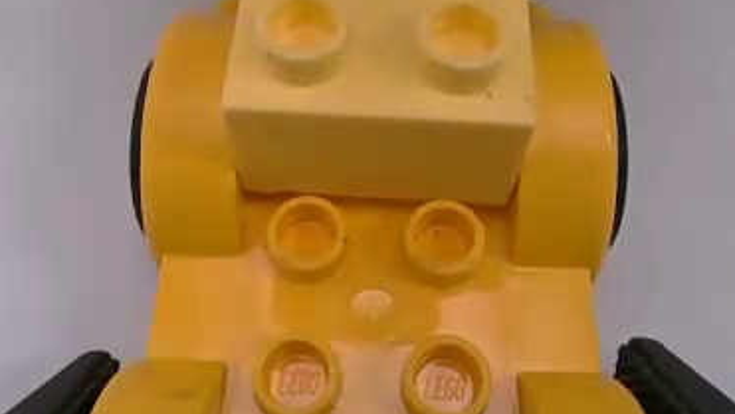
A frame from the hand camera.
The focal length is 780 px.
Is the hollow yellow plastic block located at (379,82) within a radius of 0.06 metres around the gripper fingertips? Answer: Yes
